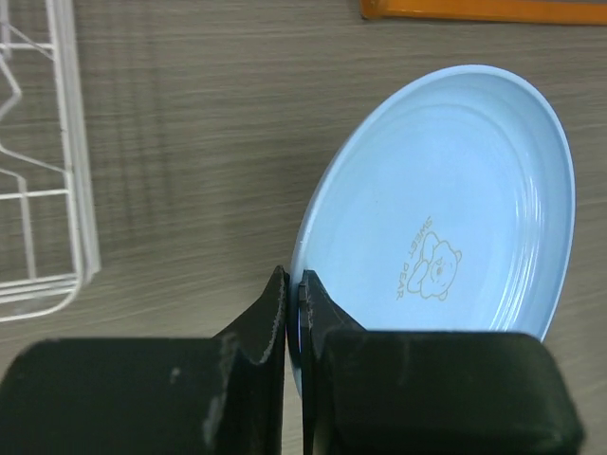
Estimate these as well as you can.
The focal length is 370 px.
The range from the camera to the surface at 287,130 is 339mm.
The range from the camera to the surface at 378,204 is 172mm.
The range from the camera to the surface at 200,129 is 319mm.
The range from the camera to the surface at 563,329 is 407mm.
